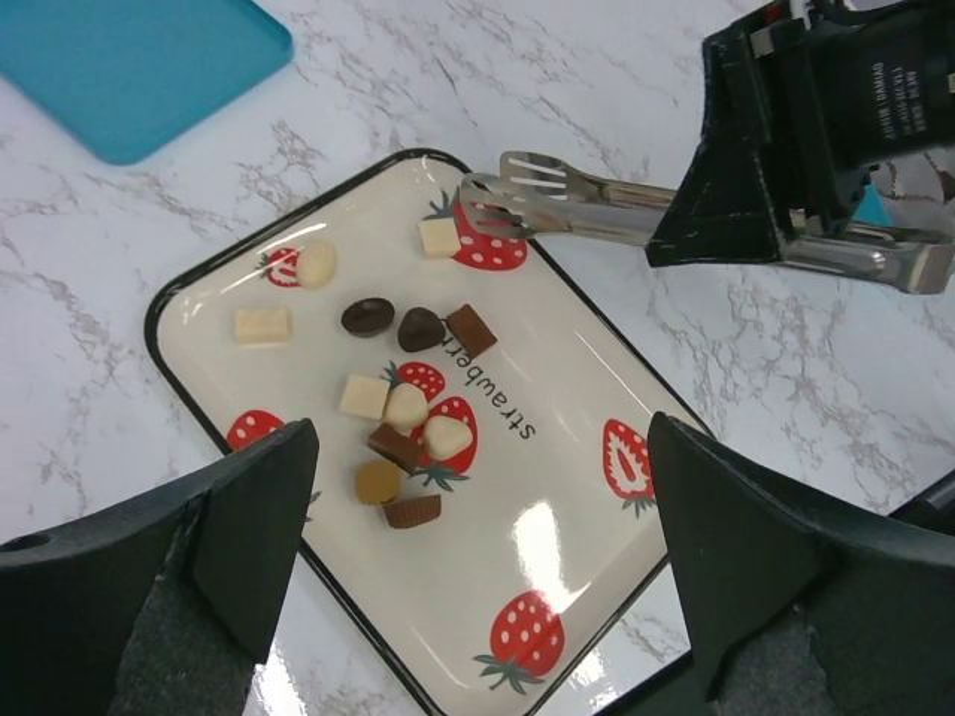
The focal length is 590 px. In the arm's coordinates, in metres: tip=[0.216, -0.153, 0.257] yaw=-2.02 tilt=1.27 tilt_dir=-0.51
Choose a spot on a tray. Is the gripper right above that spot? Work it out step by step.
Tray: at (482, 603)
Spot straight below the gripper: (414, 528)
Gap right in the picture ≈ 0.045 m
Gap up in the picture ≈ -0.044 m
Picture right, in the arm's axes = (cos(yaw), sin(yaw)) = (cos(-2.02), sin(-2.02)) = (-0.434, -0.901)
Picture up, in the arm's axes = (-sin(yaw), cos(yaw)) = (0.901, -0.434)
Move = gap right × picture right + gap up × picture up = 0.045 × (-0.434, -0.901) + (-0.044) × (0.901, -0.434) = (-0.059, -0.021) m
New position = tip + move = (0.216, -0.153) + (-0.059, -0.021) = (0.157, -0.174) m
Distance to move = √((-0.059)² + (-0.021)²) = 0.063 m
Lined up (within 0.02 m)? 0.063 ≥ 0.02, so no
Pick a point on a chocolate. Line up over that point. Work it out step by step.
Chocolate: at (423, 328)
Spot straight below the gripper: (414, 528)
Gap right in the picture ≈ 0.001 m
Gap up in the picture ≈ 0.130 m
Picture right, in the arm's axes = (cos(yaw), sin(yaw)) = (cos(-2.02), sin(-2.02)) = (-0.434, -0.901)
Picture up, in the arm's axes = (-sin(yaw), cos(yaw)) = (0.901, -0.434)
Move = gap right × picture right + gap up × picture up = 0.001 × (-0.434, -0.901) + 0.130 × (0.901, -0.434) = (0.117, -0.057) m
New position = tip + move = (0.216, -0.153) + (0.117, -0.057) = (0.333, -0.210) m
Distance to move = √(0.117² + (-0.057)²) = 0.130 m
Lined up to begin with (within 0.02 m)? 0.130 ≥ 0.02, so no
